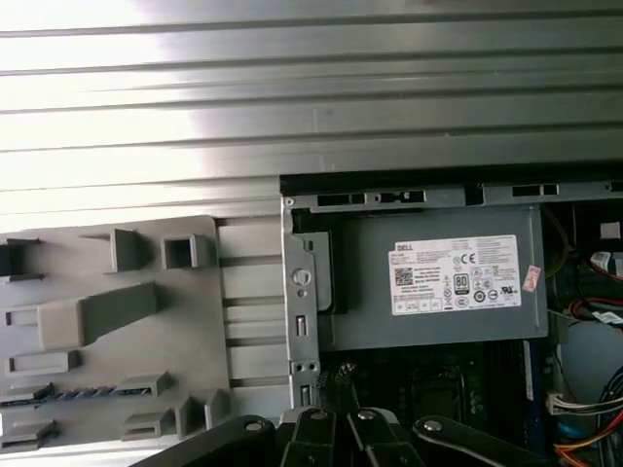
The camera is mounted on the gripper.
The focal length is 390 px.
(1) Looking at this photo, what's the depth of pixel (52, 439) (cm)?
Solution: 36.2 cm from the camera.
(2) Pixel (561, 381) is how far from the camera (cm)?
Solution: Roughly 37.5 cm.
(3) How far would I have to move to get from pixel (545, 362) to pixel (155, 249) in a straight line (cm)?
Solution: Somewhere around 38.4 cm.
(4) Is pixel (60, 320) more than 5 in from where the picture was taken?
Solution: Yes
